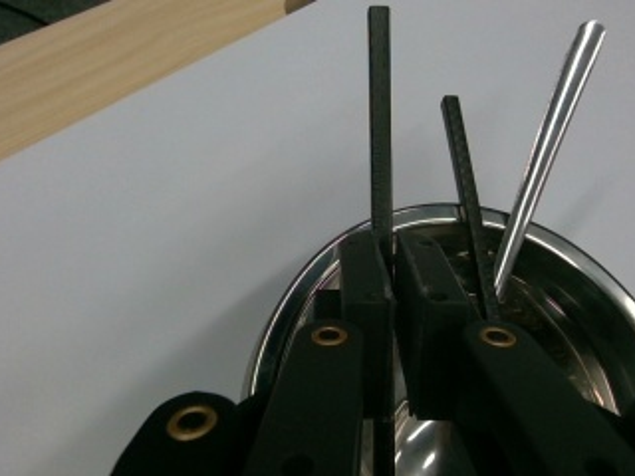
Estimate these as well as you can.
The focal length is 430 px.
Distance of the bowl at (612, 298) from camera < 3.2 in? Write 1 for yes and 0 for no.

0

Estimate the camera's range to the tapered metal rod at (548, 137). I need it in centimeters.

It's roughly 14.3 cm from the lens.

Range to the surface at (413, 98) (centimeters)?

The depth is 24.1 cm.

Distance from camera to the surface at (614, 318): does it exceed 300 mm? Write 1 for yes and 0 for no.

0

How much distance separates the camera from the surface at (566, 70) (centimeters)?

14.0 cm or so.

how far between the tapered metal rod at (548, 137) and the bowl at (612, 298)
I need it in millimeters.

Just about 61 mm.

